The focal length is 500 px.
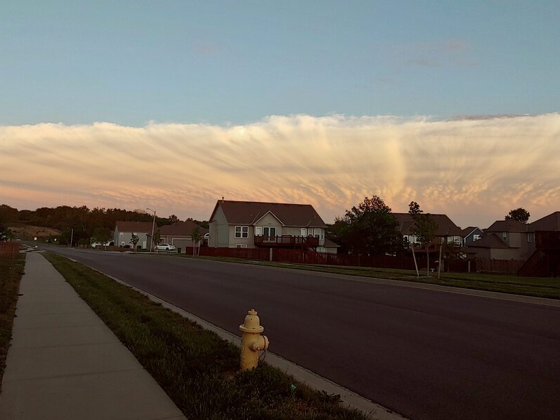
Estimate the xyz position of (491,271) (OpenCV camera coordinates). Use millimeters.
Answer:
(20686, 5986, 49843)

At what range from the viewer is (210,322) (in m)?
10.7

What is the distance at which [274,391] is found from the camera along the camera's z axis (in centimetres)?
569

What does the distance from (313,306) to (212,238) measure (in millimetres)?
63459

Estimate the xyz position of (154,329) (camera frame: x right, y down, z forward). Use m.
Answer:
(-2.30, 2.19, 9.13)

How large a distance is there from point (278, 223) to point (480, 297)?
2094 inches

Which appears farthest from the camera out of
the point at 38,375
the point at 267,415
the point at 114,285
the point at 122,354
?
the point at 114,285

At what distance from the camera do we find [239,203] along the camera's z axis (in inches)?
2843

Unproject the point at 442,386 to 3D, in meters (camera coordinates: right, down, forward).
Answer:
(2.05, 2.22, 6.45)

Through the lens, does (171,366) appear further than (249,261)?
No

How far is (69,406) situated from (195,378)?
4.91 ft

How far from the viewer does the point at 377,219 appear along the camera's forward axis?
55.5 meters

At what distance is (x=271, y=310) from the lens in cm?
1277

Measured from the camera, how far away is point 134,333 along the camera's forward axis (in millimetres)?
8629

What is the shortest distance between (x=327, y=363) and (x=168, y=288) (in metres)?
11.4

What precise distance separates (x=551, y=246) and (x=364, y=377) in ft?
112

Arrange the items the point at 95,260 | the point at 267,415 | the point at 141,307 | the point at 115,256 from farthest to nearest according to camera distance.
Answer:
the point at 115,256, the point at 95,260, the point at 141,307, the point at 267,415

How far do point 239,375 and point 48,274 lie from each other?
1949 cm

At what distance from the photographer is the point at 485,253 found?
2623 inches

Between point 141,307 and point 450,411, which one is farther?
point 141,307

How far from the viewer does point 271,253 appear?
5196 centimetres

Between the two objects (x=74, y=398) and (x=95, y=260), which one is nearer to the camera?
(x=74, y=398)

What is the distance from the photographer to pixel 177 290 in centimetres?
1721
